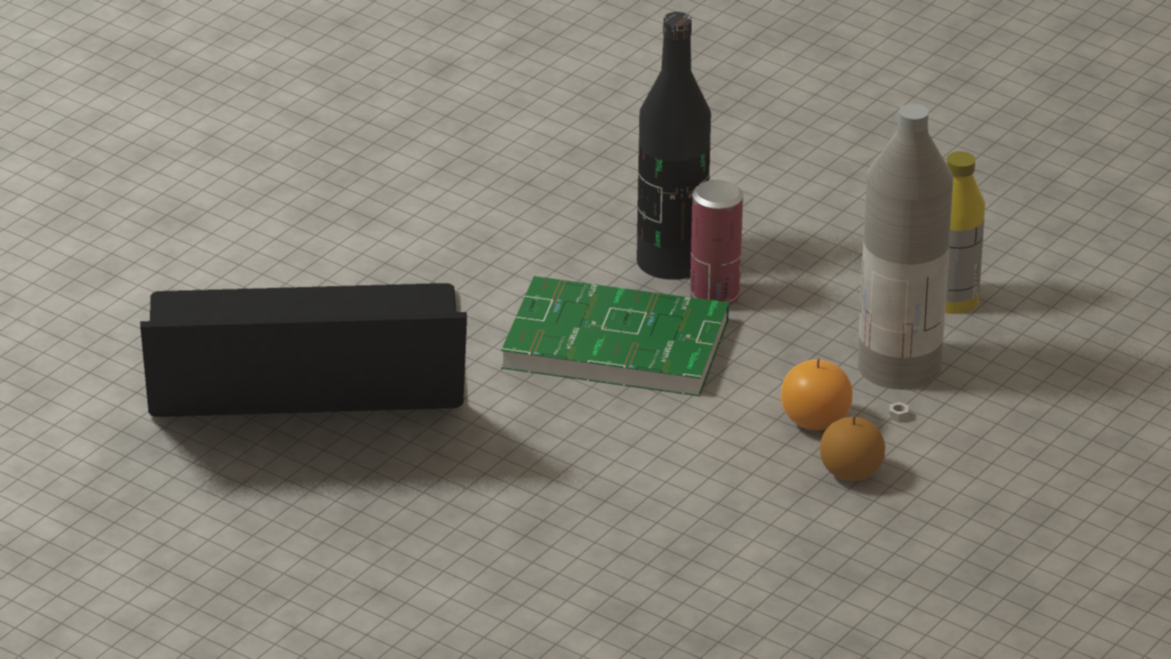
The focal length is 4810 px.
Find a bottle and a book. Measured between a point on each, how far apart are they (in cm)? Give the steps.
Bottle: pixel (671, 156), depth ≈ 506.3 cm
Book: pixel (616, 335), depth ≈ 501.9 cm
Difference in the image plane ≈ 19.7 cm
Depth difference = 506.3 − 501.9 = 4.4 cm
Straight-line distance = √(difference in the image plane² + depth difference²) = √(19.7² + 4.4²) = 20.2 cm
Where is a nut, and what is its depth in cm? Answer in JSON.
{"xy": [898, 411], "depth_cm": 493.2}
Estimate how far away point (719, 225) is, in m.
5.039
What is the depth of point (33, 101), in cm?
543.9
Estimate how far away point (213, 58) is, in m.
5.522
